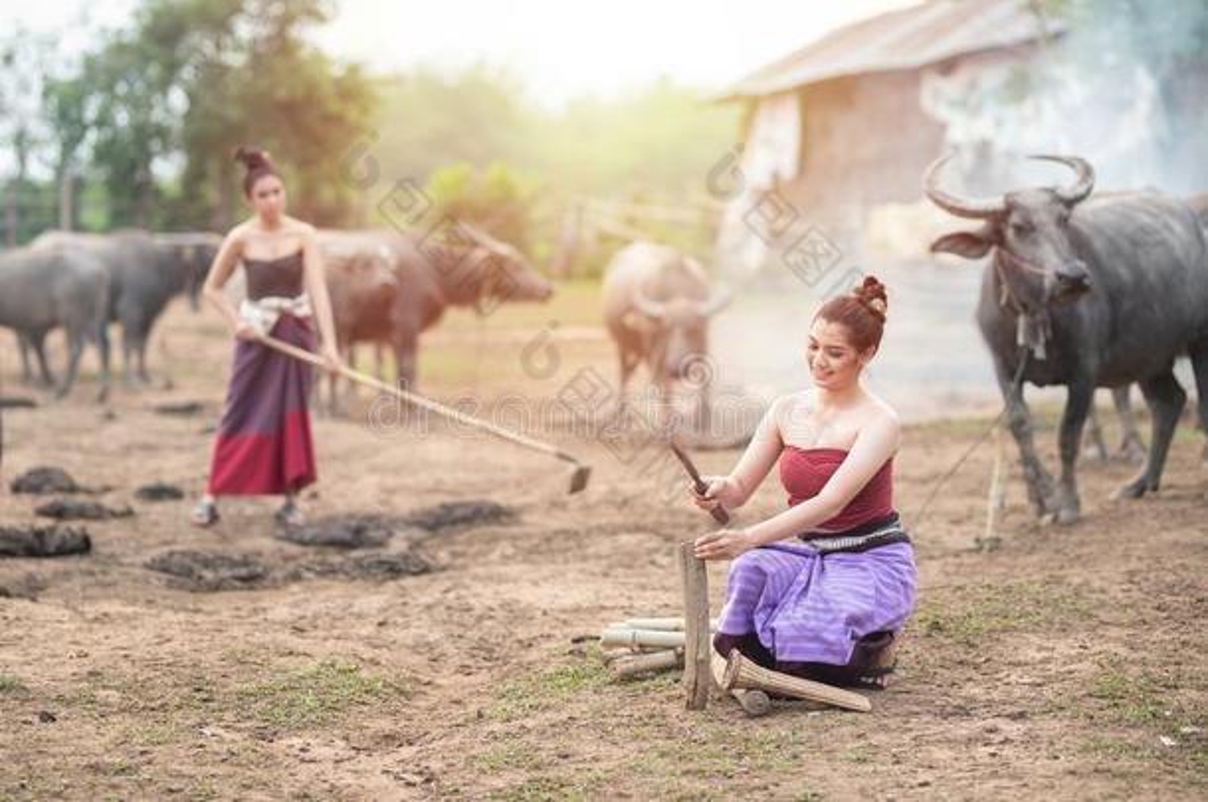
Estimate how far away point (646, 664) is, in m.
5.227
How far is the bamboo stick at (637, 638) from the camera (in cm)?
530.1
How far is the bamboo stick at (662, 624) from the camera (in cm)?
546.5
